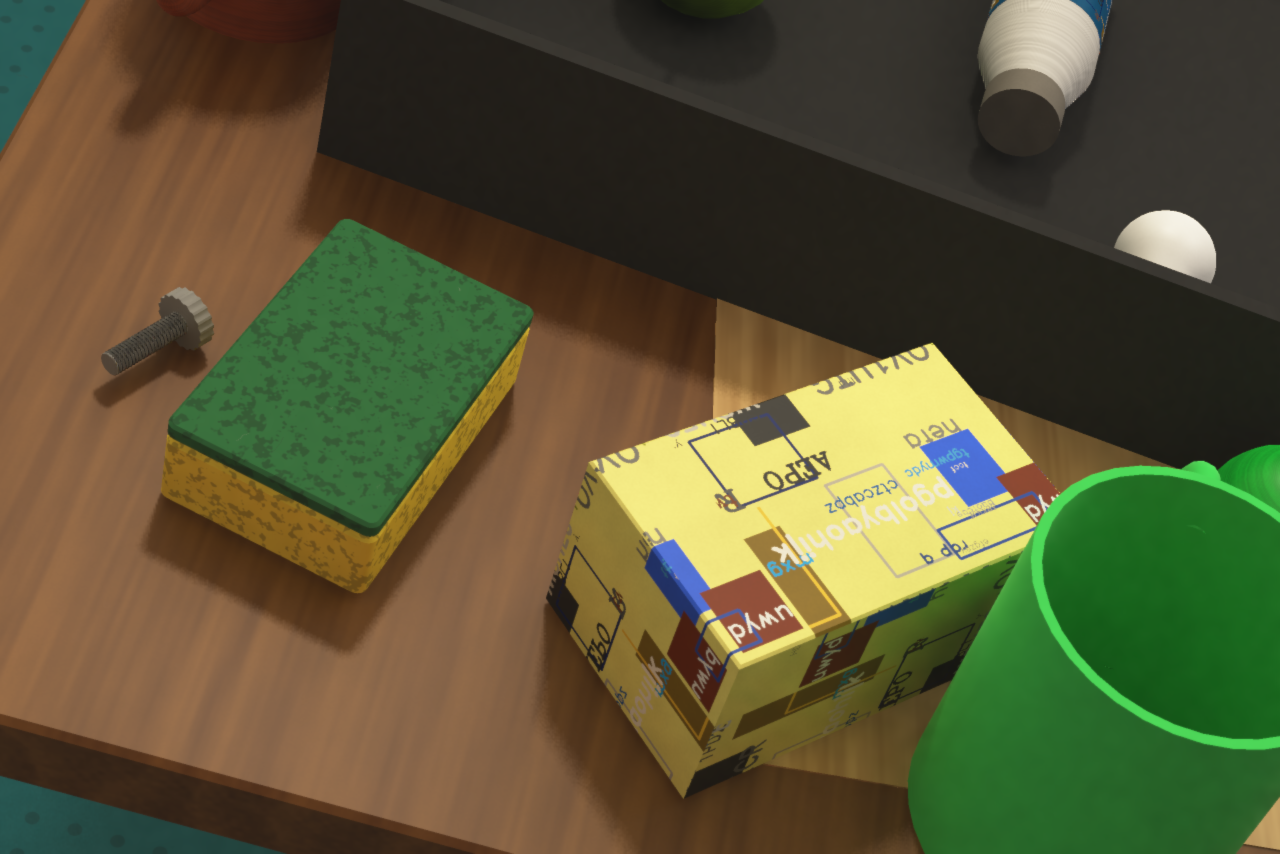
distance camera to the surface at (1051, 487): 685 mm
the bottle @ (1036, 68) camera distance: 861 mm
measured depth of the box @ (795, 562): 645 mm
